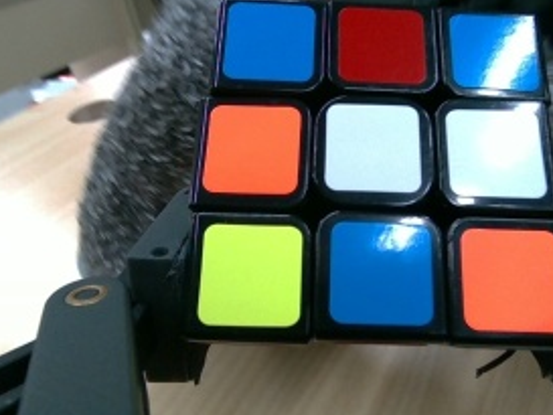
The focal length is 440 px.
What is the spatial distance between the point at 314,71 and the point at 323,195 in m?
0.024

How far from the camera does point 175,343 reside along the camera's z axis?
80mm

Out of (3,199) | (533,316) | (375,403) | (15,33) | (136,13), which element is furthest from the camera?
(136,13)

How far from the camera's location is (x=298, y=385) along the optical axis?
18.4 centimetres

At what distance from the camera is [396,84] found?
8.0cm

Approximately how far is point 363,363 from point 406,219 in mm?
130

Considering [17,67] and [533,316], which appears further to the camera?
[17,67]

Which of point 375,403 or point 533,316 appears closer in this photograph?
point 533,316

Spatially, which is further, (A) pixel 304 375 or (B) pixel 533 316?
(A) pixel 304 375

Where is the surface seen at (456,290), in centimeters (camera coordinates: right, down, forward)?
(3.0, 1.4, 7.1)

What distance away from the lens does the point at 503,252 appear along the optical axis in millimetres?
71

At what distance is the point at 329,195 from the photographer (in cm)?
7.8

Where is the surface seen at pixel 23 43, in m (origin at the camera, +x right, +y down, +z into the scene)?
(-0.844, -0.550, 1.527)

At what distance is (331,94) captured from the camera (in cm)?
8.3

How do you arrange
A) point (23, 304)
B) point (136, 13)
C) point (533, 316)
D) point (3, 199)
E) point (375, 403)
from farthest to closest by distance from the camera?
1. point (136, 13)
2. point (3, 199)
3. point (23, 304)
4. point (375, 403)
5. point (533, 316)

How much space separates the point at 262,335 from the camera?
0.241 ft

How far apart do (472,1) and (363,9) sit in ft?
0.139

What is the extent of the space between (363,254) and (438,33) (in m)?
0.045

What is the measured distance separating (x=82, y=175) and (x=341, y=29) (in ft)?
1.023

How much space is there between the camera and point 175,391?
0.630 ft

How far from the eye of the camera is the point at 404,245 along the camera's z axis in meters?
0.074

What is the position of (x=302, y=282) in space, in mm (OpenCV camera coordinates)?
(5, 13, 74)
